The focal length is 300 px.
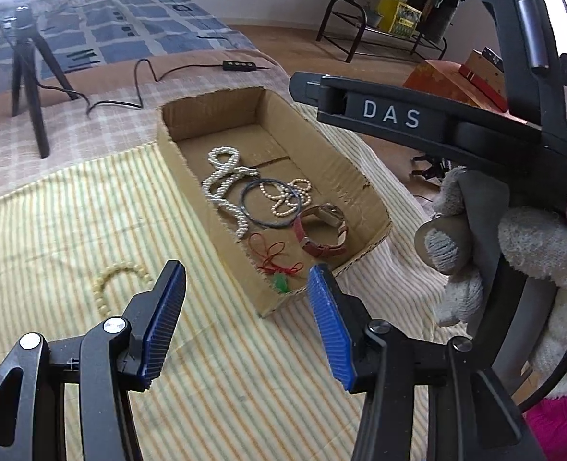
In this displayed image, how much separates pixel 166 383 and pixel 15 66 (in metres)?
0.439

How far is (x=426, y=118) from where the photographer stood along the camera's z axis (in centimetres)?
8.3

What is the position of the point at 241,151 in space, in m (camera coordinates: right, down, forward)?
(-0.055, -0.104, 0.375)

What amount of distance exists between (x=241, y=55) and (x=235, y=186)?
0.407 metres

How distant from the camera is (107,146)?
32.0 centimetres

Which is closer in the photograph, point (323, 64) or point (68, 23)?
point (68, 23)

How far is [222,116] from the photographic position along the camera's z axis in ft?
1.224

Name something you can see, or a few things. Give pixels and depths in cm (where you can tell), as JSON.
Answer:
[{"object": "brown-strap watch", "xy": [323, 232], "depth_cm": 33.8}, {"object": "shallow cardboard box", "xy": [356, 177], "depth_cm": 34.0}, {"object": "long pearl necklace", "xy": [223, 179]}, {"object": "cream bead bracelet", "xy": [114, 282]}, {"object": "green pendant", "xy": [275, 268], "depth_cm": 29.7}, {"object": "dark bangle", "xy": [271, 203]}]

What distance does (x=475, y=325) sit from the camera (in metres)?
0.125

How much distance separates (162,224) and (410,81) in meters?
1.673

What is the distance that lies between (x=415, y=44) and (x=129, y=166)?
3181 mm

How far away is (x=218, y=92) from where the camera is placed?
34.3 centimetres

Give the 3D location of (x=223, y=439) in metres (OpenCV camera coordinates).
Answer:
(-0.043, 0.178, 0.200)

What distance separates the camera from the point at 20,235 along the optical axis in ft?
0.717

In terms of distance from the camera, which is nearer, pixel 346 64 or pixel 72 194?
pixel 72 194

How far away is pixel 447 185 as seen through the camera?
12.7cm

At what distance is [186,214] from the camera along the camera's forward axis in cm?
30.4

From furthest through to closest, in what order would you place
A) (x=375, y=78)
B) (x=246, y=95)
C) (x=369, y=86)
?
(x=375, y=78), (x=246, y=95), (x=369, y=86)
